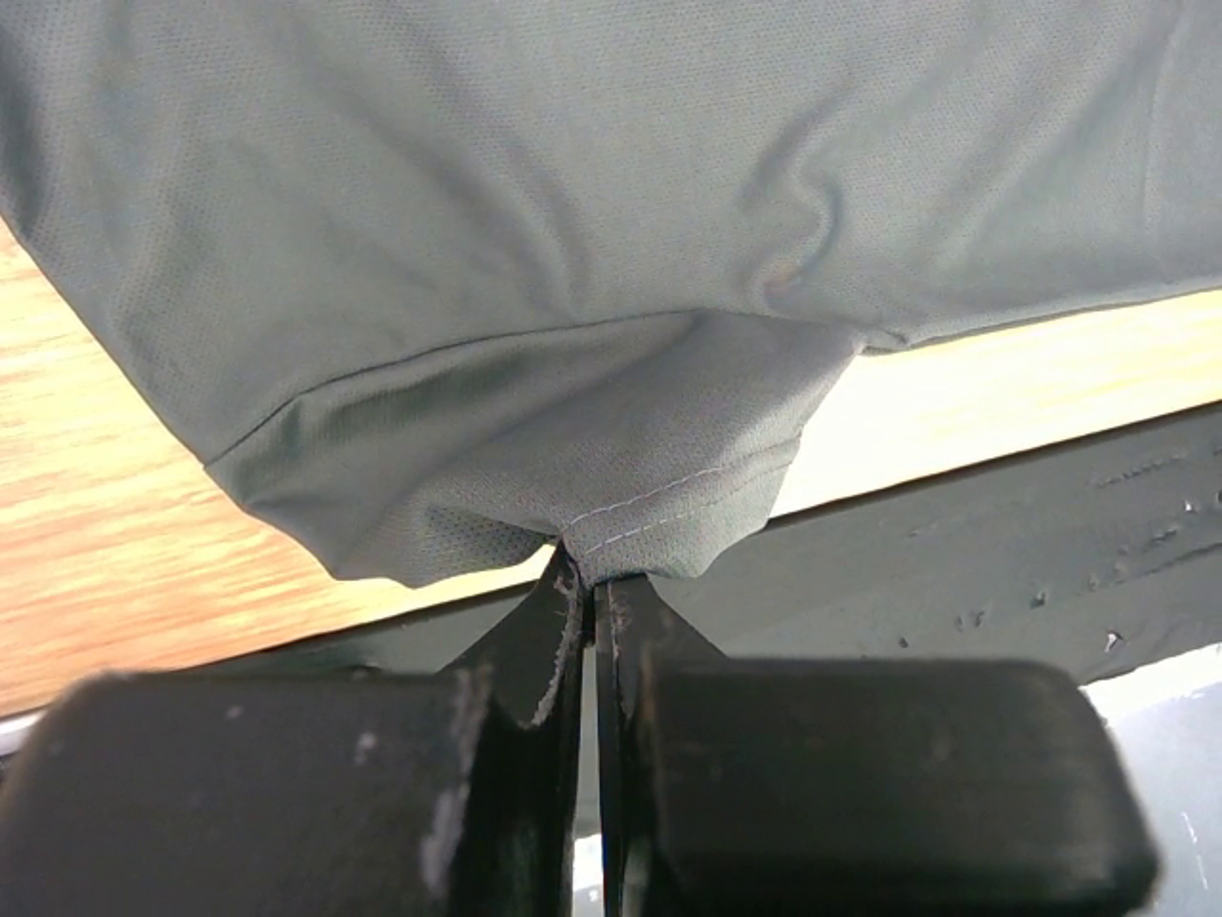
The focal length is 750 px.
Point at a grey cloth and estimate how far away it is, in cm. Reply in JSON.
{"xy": [478, 281], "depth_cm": 20.8}
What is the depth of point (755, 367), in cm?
17.9
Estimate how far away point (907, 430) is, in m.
0.249
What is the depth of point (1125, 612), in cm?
29.4
